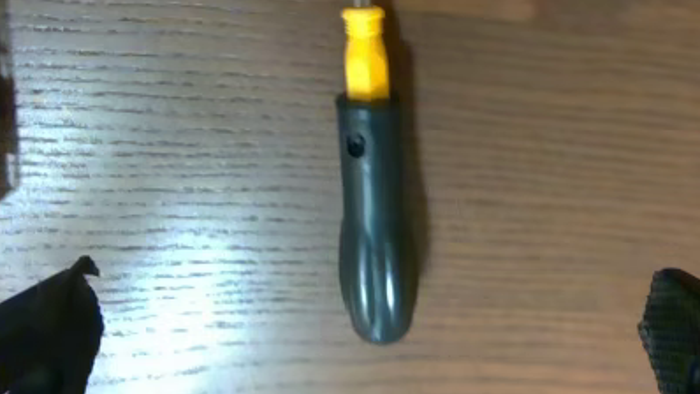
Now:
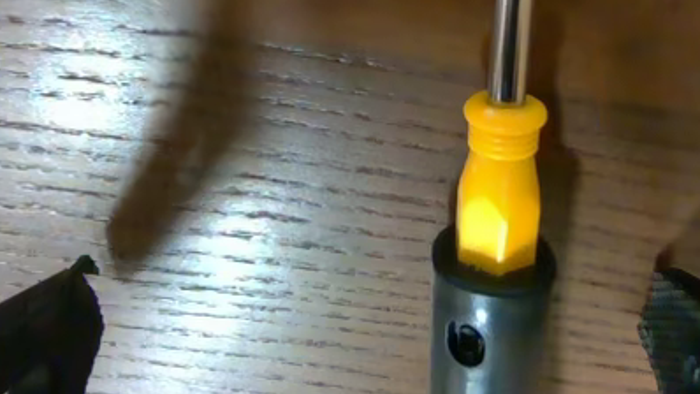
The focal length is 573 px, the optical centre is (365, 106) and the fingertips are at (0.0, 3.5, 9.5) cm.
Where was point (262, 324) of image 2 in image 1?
[241, 178]
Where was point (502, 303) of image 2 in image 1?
[370, 112]
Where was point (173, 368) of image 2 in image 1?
[184, 219]
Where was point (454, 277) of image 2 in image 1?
[345, 107]
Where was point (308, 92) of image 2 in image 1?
[261, 19]
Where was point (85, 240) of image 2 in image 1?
[127, 127]
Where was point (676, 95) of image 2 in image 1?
[454, 6]
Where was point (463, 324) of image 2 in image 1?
[354, 134]
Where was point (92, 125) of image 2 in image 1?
[135, 49]
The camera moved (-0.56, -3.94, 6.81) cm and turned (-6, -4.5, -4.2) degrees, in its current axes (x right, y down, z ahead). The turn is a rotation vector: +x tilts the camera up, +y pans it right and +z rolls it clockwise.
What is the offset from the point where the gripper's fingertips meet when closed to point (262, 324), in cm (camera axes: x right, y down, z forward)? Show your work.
In image 1: (241, 178)
Lens distortion: small
Without the rotation = (241, 178) rotated by (6, 4.5, 4.2) degrees = (285, 110)
Shift in y = 110 - 324 = -214 px
Pixels from centre = 110 - 106 = 4 px
Depth = (focal length * move down - pixels from centre * move ahead) / shift = (573 * (-3.94) - 4 * 6.81) / (-214) = (-2257.62 - 27.24) / (-214) = -2284.86 / (-214) = 10.7 cm
Right of the camera = (x - centre x) * depth / focal length = (262 - 365) * 10.7 / 573 = -1.9 cm
Down from the camera = (y - centre y) * depth / focal length = (324 - 106) * 10.7 / 573 = 4.1 cm
Offset = (right, down, depth) - fingertips = (-1.9, 4.1, 10.7) - (0.0, 3.5, 9.5) = (-1.9, 0.6, 1.2) cm
Between the fingers? maybe
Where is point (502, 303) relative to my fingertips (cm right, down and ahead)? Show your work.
In image 1: (370, 112)
Lens distortion: small
Without the rotation = (370, 112) rotated by (6, 4.5, 4.2) degrees = (417, 54)
Shift in y = 54 - 303 = -249 px
Pixels from centre = 54 - 106 = -52 px
Depth = (focal length * move down - pixels from centre * move ahead) / shift = (573 * (-3.94) - (-52) * 6.81) / (-249) = (-2257.62 - (-354.12)) / (-249) = -1903.5 / (-249) = 7.6 cm
Right of the camera = (x - centre x) * depth / focal length = (502 - 365) * 7.6 / 573 = 1.8 cm
Down from the camera = (y - centre y) * depth / focal length = (303 - 106) * 7.6 / 573 = 2.6 cm
Offset = (right, down, depth) - fingertips = (1.8, 2.6, 7.6) - (0.0, 3.5, 9.5) = (1.8, -0.9, -1.9) cm
Between the fingers? maybe
